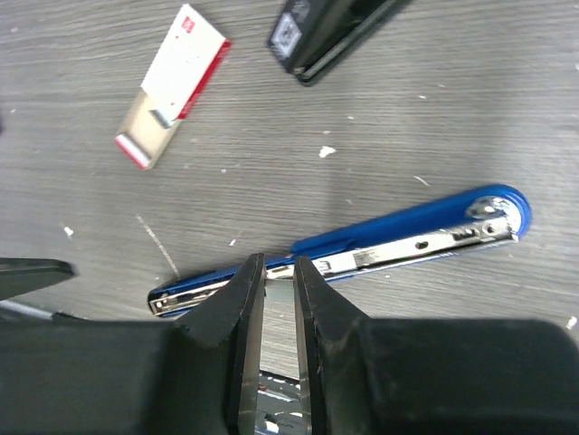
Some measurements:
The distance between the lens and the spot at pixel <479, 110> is 0.20 meters.
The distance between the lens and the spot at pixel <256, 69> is 0.25 meters.
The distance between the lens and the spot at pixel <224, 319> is 0.08 meters.
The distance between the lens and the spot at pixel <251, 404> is 0.09 meters.
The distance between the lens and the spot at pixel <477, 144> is 0.21 meters.
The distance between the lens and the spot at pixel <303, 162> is 0.25 meters.
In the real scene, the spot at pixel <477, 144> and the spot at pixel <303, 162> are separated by 0.11 meters, point to point.
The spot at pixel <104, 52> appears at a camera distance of 0.29 meters.
